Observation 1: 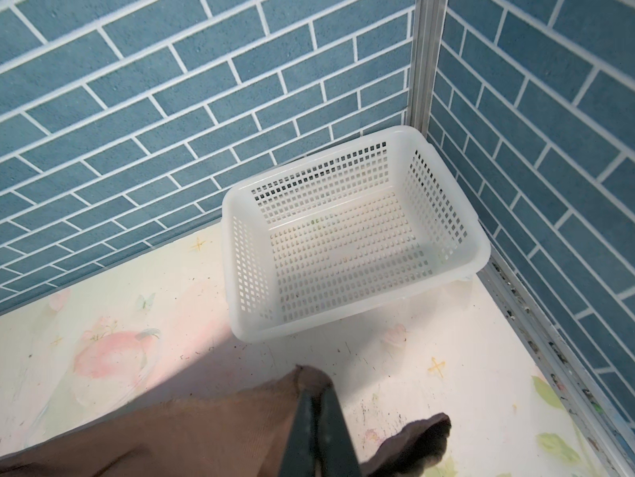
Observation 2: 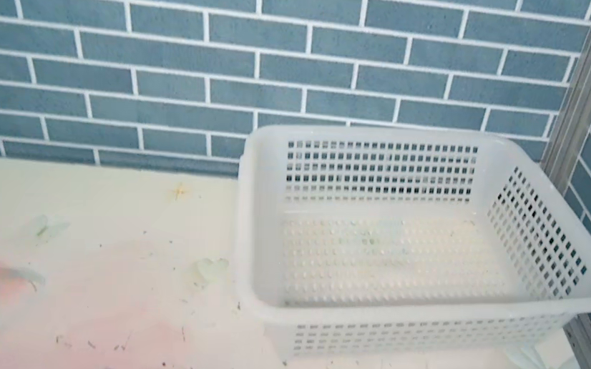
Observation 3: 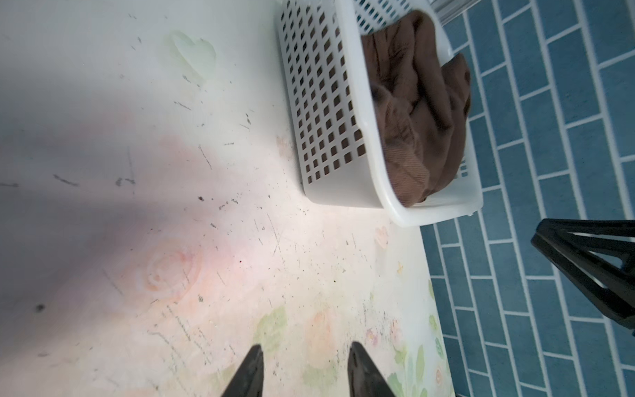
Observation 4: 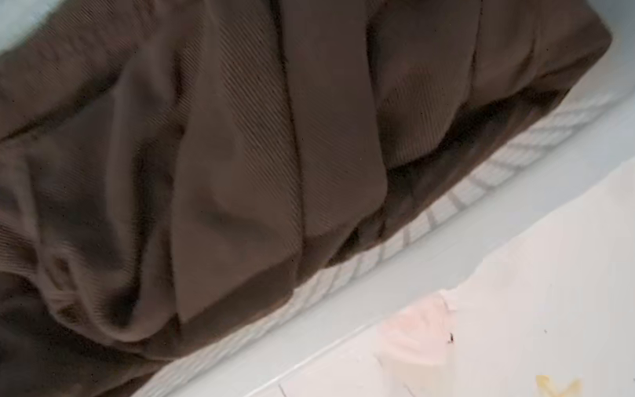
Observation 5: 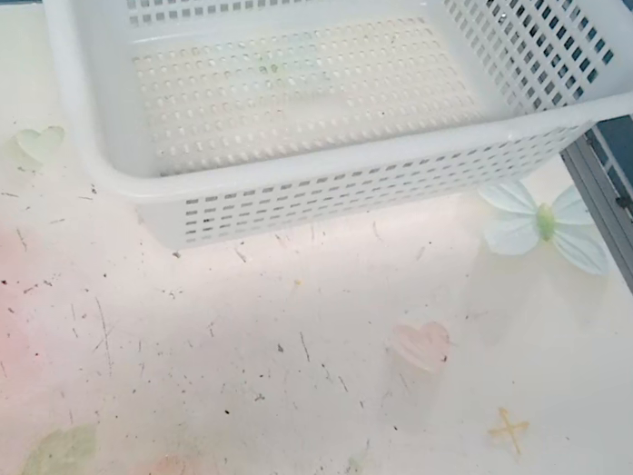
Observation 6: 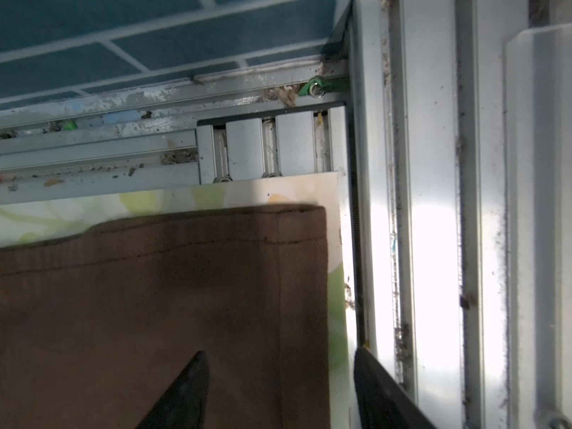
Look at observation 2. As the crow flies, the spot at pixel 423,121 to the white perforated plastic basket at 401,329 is 12.0 inches.
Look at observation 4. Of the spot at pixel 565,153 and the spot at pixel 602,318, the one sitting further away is the spot at pixel 602,318.
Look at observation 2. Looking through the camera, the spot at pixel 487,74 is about 23.5 inches away.
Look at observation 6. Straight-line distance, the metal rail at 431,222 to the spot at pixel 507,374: 2.9 inches.
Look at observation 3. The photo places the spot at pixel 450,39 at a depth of 17.5 inches.
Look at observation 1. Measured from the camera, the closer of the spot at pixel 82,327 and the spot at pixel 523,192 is the spot at pixel 523,192.
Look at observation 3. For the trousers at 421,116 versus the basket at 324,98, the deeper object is the trousers.
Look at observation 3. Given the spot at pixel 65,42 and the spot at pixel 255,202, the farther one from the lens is the spot at pixel 255,202.
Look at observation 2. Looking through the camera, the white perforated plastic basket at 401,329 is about 17.0 inches away.
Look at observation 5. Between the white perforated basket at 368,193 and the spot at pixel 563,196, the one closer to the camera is the white perforated basket at 368,193.
